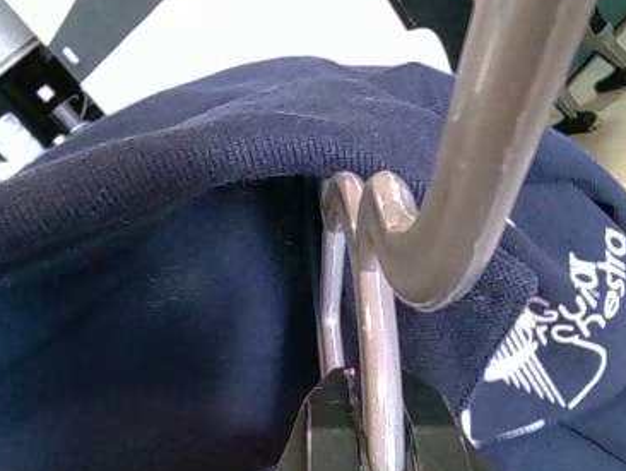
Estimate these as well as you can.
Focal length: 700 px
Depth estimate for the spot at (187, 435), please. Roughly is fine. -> approximately 111 mm
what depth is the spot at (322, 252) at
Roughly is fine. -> approximately 144 mm
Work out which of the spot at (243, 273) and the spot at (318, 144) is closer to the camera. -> the spot at (318, 144)
